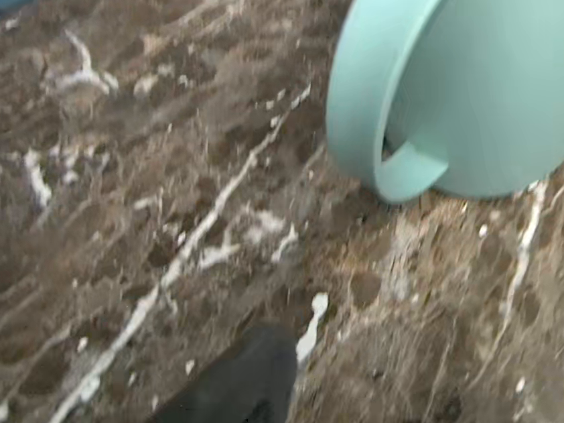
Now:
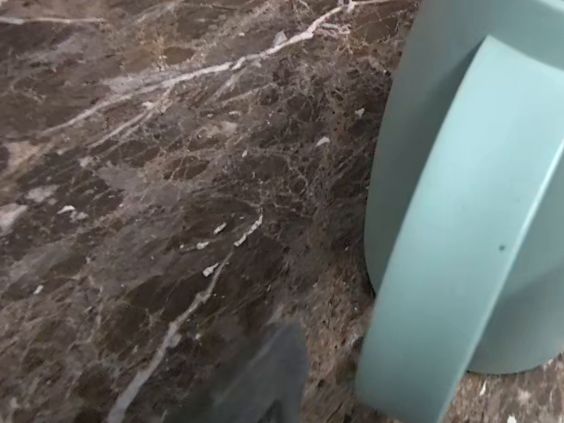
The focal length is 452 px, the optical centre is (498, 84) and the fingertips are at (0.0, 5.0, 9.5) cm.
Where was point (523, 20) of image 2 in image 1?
out of view
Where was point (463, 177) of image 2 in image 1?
[372, 12]
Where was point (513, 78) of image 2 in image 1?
out of view
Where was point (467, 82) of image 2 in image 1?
out of view
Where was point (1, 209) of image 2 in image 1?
[143, 78]
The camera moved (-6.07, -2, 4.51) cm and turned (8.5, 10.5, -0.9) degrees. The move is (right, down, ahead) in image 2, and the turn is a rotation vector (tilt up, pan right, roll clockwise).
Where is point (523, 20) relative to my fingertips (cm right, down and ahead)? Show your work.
Same point in image 1: out of view, so can't triangulate
Estimated depth ≈ 11.3 cm
Right of the camera = (x − centre x) × depth / focal length = (523 − 498) × 11.3 / 452 = 0.6 cm
Down from the camera = (y − centre y) × depth / focal length = (20 − 84) × 11.3 / 452 = -1.6 cm
From the fingertips = (right, down, depth) − fingertips = (0.6, -1.6, 11.3) − (0.0, 5.0, 9.5) = (0.6, -6.6, 1.8) cm
If I closed now, would that point be between the fingertips? no
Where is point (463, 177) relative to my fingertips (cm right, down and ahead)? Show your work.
Same point in image 1: (372, 12)
Lens distortion: small
Corrected for the turn = (372, 12) rotated by (-8.5, -10.5, 0.9) degrees = (280, 74)
Shift in x = 280 − 463 = -183 px
Pixels from centre = 280 − 498 = -218 px
Depth = (focal length × move right − pixels from centre × move ahead) / shift = (452 × (-6.07) − (-218) × 4.51) / (-183) = (-2743.64 − (-983.18)) / (-183) = -1760.46 / (-183) = 9.6 cm
Right of the camera = (x − centre x) × depth / focal length = (463 − 498) × 9.6 / 452 = -0.7 cm
Down from the camera = (y − centre y) × depth / focal length = (177 − 84) × 9.6 / 452 = 2.0 cm
From the fingertips = (right, down, depth) − fingertips = (-0.7, 2.0, 9.6) − (0.0, 5.0, 9.5) = (-0.7, -3.0, 0.1) cm
If I closed now, would that point be between the fingertips? no
